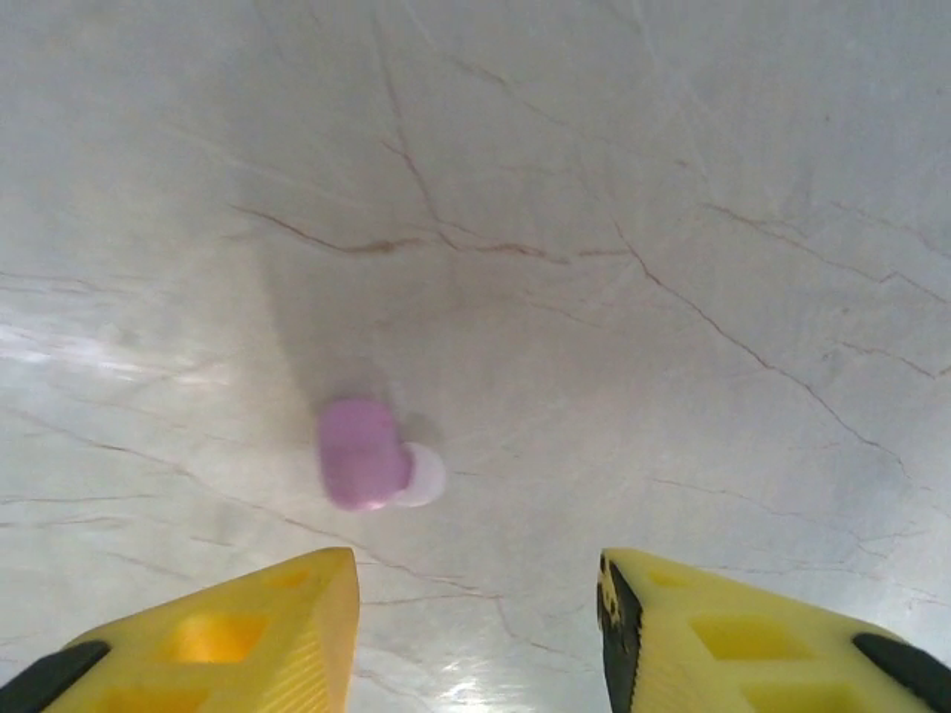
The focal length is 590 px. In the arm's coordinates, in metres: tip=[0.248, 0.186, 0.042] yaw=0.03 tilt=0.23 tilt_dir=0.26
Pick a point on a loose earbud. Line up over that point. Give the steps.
Loose earbud: at (364, 453)
Spot straight below the gripper: (443, 472)
Gap right in the picture: about -0.016 m
Gap up in the picture: about 0.011 m
Picture right, in the arm's axes = (cos(yaw), sin(yaw)) = (cos(0.03), sin(0.03)) = (1.000, 0.030)
Picture up, in the arm's axes = (-sin(yaw), cos(yaw)) = (-0.030, 1.000)
Move = gap right * picture right + gap up * picture up = -0.016 * (1.000, 0.030) + 0.011 * (-0.030, 1.000) = (-0.016, 0.011) m
Goal = tip + move = (0.248, 0.186) + (-0.016, 0.011) = (0.232, 0.197) m
Distance to move = sqrt((-0.016)^2 + 0.011^2) = 0.019 m
Lined up already (within 0.02 m)? 0.019 < 0.02, so yes
